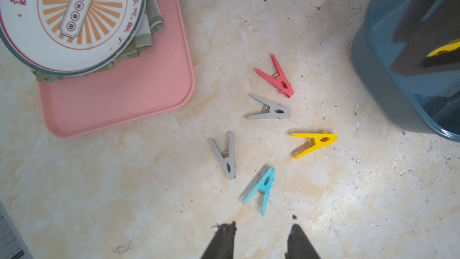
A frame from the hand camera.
(1) How far must I translate sideways so my jaws align with the red clothespin near <276, 77>, in centimeters? Answer in a sentence.
Solution: The left-right offset of the red clothespin near <276, 77> with respect to the end effector is 3.0 centimeters to the right.
(2) Tell me how far into the scene the red clothespin near <276, 77> sits, measured from the camera. (Unit: centimeters) Answer in a sentence.
Solution: The depth of the red clothespin near <276, 77> is 23.6 centimeters.
